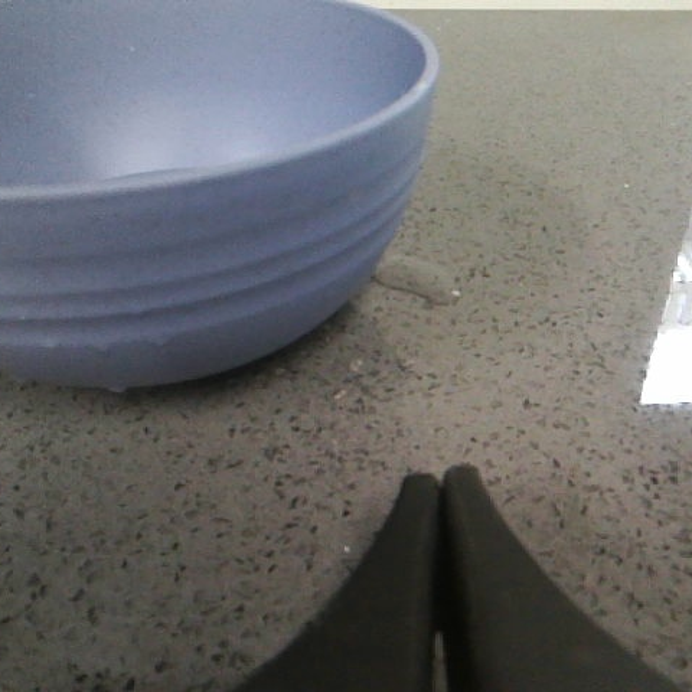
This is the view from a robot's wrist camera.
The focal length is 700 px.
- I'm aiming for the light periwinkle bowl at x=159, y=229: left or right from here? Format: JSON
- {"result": "left"}
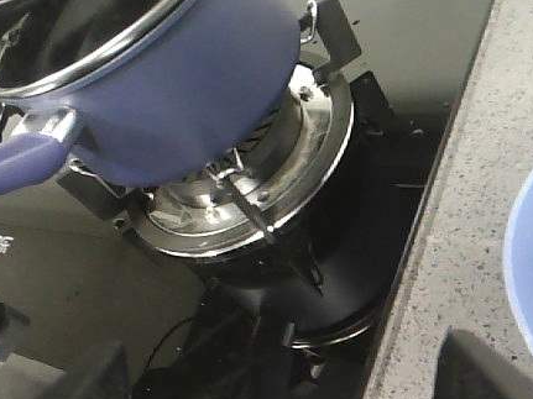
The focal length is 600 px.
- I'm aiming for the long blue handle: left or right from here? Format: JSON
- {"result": "left"}
